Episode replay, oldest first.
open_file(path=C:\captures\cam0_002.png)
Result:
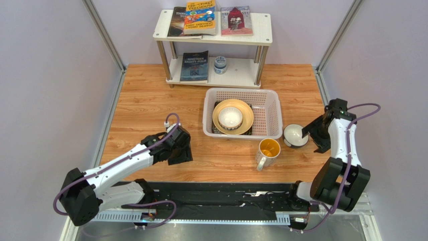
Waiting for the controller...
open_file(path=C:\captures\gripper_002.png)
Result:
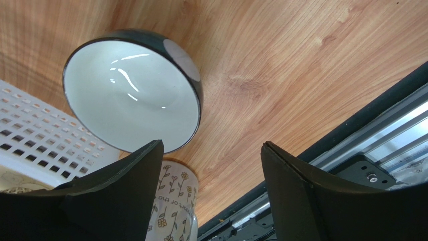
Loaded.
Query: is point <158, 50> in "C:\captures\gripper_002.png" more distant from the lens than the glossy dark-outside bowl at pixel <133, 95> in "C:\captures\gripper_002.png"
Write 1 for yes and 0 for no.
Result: 0
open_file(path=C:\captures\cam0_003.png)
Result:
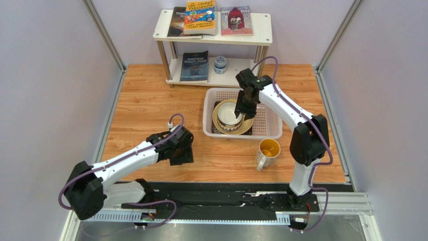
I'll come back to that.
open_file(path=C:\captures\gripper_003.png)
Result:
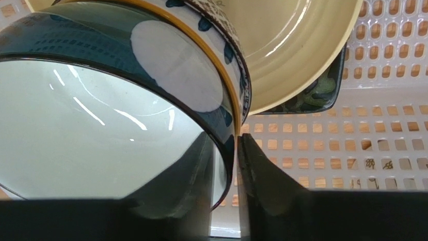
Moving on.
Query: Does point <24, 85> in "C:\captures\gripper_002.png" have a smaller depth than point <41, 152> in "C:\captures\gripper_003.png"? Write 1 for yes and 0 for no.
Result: 0
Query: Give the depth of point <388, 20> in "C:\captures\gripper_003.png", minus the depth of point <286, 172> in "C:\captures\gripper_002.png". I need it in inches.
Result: 4.4
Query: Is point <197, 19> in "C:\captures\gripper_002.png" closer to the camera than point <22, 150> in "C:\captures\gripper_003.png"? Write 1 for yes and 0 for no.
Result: 0
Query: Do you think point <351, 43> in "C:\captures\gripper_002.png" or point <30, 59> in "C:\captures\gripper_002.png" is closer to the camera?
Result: point <351, 43> in "C:\captures\gripper_002.png"
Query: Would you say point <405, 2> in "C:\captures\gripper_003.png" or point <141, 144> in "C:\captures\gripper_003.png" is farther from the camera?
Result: point <405, 2> in "C:\captures\gripper_003.png"
